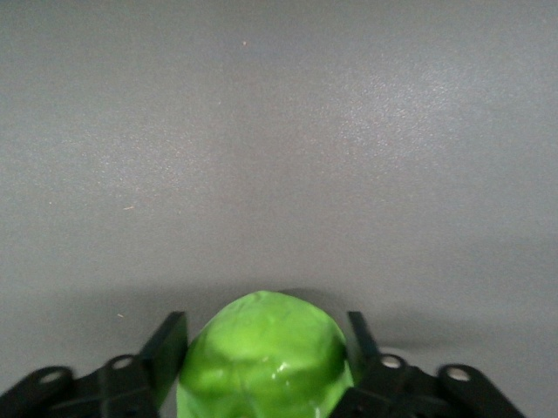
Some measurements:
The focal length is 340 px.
Which one is deeper in the image, pixel [480, 77] or pixel [372, 402]?
pixel [480, 77]
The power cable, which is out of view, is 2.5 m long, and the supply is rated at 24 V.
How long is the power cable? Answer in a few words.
2.5 m long
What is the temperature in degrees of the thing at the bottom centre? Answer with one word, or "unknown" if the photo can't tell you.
Unknown
Please report the distance between the lens and pixel [168, 157]. In centimeters, please.
19.2
Relative to the camera, is the point at [266, 361] nearer than pixel [249, 84]?
Yes
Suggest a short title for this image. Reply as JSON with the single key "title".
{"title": "Shiny Green Object Between Black Gripper Fingers"}
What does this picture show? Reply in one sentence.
A glossy, rounded, bright green object sits between two black gripper fingers at the bottom of the picture, against a plain grey surface.
